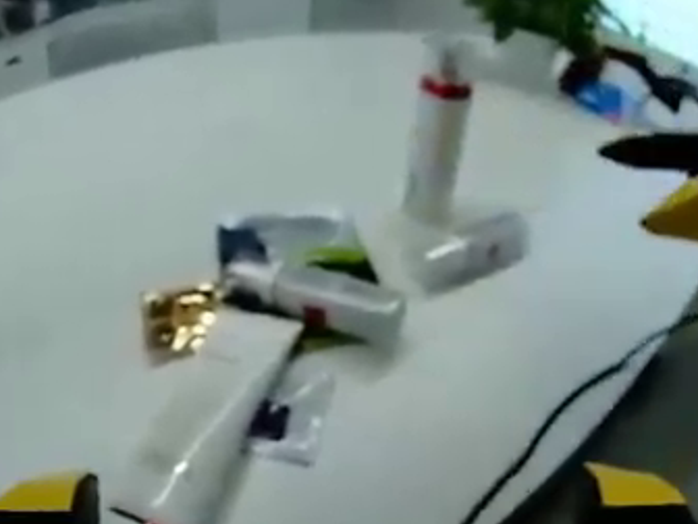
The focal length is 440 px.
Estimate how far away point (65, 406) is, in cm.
23.9
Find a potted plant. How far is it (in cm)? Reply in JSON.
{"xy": [541, 5], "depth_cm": 70.4}
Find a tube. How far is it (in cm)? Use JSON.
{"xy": [167, 493], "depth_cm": 17.9}
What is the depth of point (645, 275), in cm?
35.8
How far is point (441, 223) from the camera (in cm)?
40.2
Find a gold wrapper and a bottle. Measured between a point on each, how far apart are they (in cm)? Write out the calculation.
Gold wrapper: pixel (177, 317), depth ≈ 29.8 cm
Bottle: pixel (337, 302), depth ≈ 27.2 cm
Difference across the image ≈ 11.2 cm
Depth difference = 29.8 - 27.2 = 2.6 cm
Total distance = √(difference across the image² + depth difference²) = √(11.2² + 2.6²) = 11.5 cm
